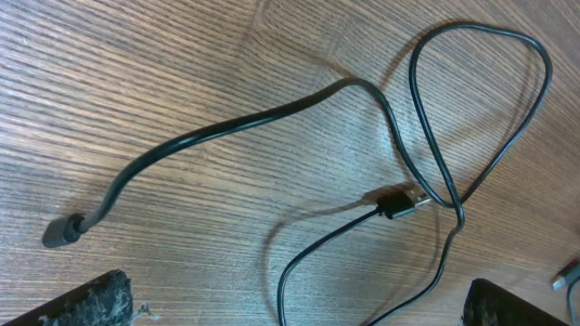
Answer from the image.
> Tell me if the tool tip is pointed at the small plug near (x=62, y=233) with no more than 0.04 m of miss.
no
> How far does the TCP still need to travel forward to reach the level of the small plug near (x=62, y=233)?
0.041 m
